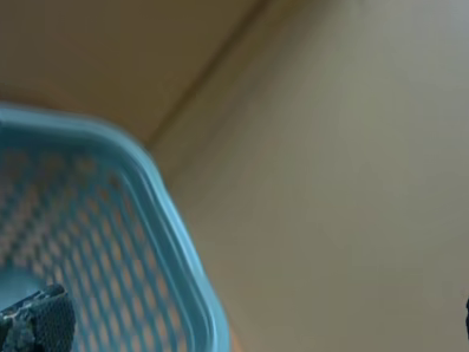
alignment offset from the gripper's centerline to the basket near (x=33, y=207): Left: 27.8 centimeters, down: 16.0 centimeters
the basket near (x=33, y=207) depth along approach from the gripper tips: 30.6 centimeters
